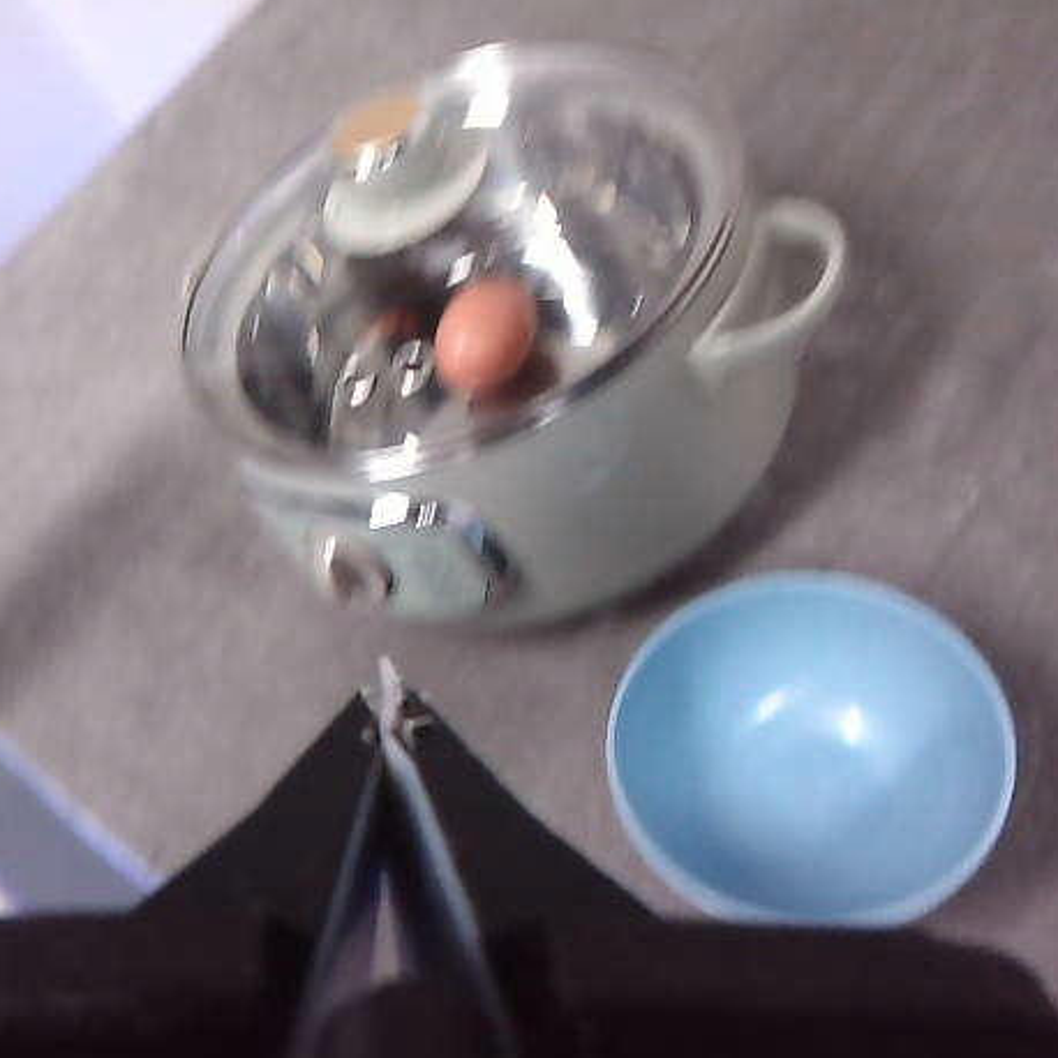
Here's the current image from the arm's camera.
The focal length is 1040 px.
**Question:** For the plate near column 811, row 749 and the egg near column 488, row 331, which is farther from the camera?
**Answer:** The egg

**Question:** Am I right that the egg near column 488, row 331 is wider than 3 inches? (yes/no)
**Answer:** No

